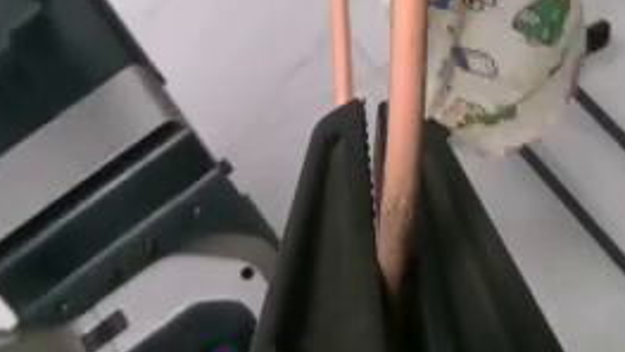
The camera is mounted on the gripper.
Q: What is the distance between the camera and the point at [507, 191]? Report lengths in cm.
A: 122.8 cm
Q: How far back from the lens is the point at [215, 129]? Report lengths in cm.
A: 131.3 cm
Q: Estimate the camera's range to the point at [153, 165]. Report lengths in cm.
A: 45.2 cm
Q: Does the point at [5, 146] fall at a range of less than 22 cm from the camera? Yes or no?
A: no
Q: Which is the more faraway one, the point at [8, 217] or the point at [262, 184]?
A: the point at [262, 184]
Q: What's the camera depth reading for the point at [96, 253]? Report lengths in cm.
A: 45.5 cm
